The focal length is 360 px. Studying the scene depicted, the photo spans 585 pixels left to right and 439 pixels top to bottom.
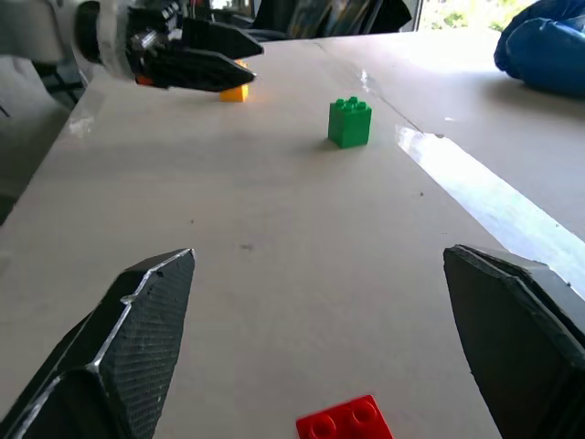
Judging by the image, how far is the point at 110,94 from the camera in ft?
1.624

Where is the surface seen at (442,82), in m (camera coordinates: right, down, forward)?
(0.217, -0.194, 0.497)

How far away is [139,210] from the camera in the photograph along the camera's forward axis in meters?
0.286

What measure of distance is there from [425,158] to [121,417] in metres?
0.330

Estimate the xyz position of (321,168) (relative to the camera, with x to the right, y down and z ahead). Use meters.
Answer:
(0.031, -0.048, 0.327)

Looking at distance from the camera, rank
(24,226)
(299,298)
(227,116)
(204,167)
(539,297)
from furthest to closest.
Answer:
1. (227,116)
2. (204,167)
3. (24,226)
4. (299,298)
5. (539,297)

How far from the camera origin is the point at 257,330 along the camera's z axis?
198mm

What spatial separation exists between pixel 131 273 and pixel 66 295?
181 millimetres

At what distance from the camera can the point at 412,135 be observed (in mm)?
372

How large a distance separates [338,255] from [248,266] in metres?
0.060

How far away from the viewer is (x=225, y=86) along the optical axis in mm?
306

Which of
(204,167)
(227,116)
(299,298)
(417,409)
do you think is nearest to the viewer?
(417,409)

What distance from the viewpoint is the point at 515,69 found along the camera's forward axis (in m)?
0.476

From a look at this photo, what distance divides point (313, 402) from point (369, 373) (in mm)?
32

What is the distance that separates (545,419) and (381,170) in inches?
10.80

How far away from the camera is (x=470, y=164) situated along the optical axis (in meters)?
0.325

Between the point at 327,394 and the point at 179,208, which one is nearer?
the point at 327,394

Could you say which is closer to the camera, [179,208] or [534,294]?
[534,294]

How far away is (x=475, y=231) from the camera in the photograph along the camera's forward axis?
25.4 centimetres

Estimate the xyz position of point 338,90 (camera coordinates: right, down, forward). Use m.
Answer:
(0.070, -0.177, 0.483)

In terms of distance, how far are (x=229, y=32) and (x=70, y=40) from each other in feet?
0.450

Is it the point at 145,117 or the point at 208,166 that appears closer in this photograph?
the point at 208,166

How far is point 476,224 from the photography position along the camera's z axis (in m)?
0.260
